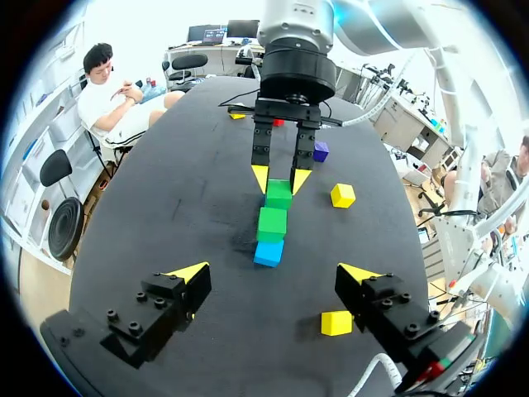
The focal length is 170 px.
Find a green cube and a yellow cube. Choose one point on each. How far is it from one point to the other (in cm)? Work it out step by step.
Green cube: at (273, 218), depth ≈ 19.4 cm
Yellow cube: at (342, 194), depth ≈ 27.2 cm
Difference across the image ≈ 12.0 cm
Depth difference = 27.2 - 19.4 = 7.8 cm
Straight-line distance = √(difference across the image² + depth difference²) = √(12.0² + 7.8²) = 14.3 cm
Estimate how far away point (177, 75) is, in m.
1.438
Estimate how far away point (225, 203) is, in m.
0.259
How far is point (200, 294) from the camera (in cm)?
8.6
